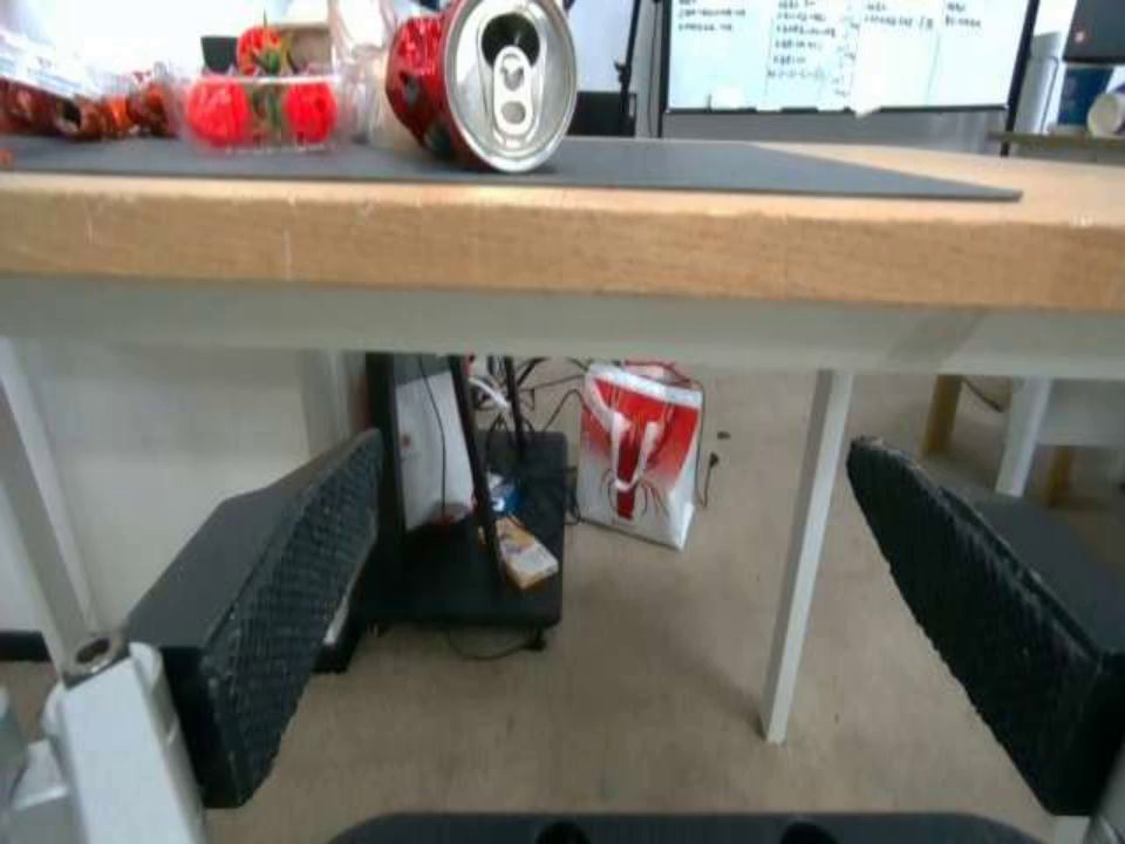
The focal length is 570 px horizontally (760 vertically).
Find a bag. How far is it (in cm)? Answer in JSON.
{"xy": [642, 412], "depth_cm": 136.7}
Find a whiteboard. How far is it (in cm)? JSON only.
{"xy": [740, 54], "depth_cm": 233.9}
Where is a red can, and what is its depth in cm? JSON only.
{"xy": [482, 74], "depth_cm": 21.5}
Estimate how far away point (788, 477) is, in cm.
171.9
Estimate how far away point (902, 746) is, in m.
0.973
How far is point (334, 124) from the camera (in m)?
0.311
